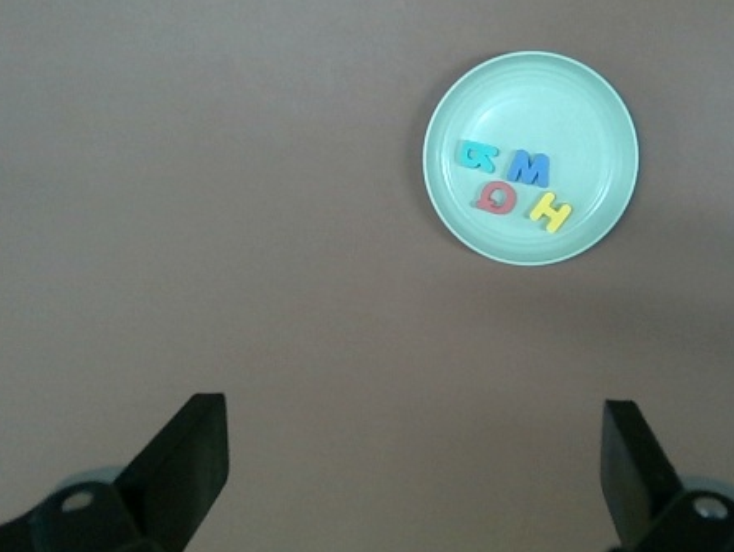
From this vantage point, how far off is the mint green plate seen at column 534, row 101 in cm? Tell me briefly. Roughly 60.6 centimetres.
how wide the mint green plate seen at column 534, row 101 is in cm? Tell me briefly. Around 19.9 centimetres, I'd say.
